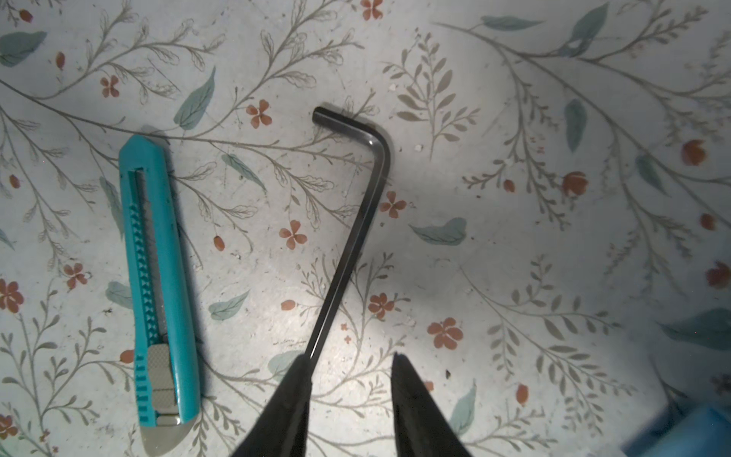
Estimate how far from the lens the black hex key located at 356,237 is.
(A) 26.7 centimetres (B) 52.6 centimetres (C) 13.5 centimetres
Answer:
(C) 13.5 centimetres
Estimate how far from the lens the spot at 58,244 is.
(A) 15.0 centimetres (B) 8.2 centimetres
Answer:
(A) 15.0 centimetres
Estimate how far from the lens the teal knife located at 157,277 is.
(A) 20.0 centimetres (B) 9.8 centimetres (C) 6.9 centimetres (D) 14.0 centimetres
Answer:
(D) 14.0 centimetres
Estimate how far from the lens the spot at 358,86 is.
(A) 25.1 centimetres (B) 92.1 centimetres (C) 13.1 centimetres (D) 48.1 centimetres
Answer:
(C) 13.1 centimetres
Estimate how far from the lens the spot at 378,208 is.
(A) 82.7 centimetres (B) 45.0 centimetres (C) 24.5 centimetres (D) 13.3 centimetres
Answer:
(D) 13.3 centimetres
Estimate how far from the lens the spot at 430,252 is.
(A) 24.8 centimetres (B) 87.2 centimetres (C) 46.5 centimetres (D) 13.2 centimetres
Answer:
(D) 13.2 centimetres
